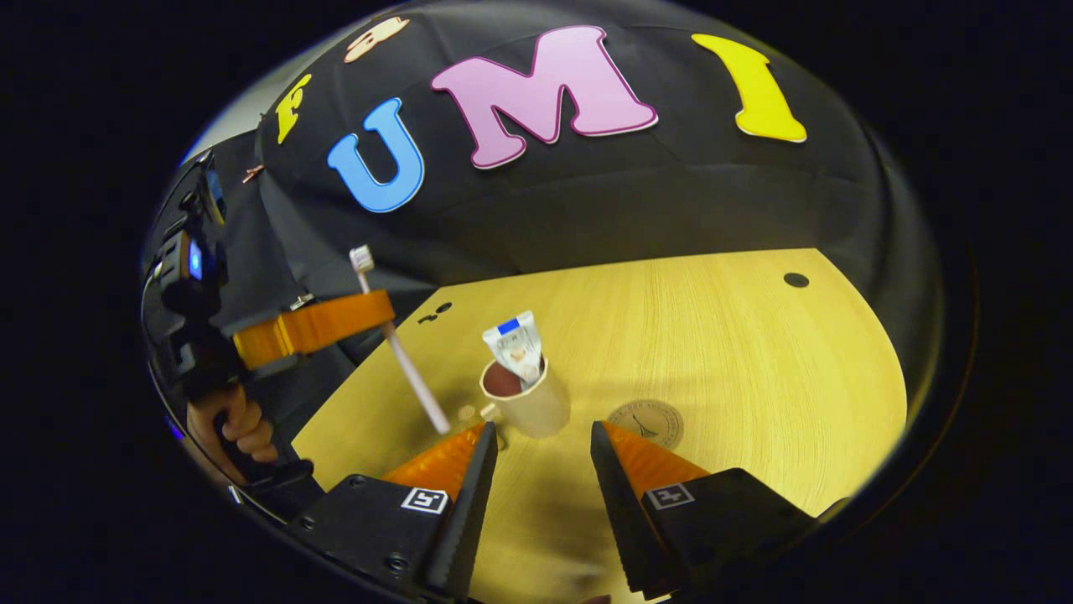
Taking depth into account, the beige cup at (534, 409) and the toothpaste tube at (512, 338) are 0.095 m apart.
The toothpaste tube is approximately 0.045 m in width.
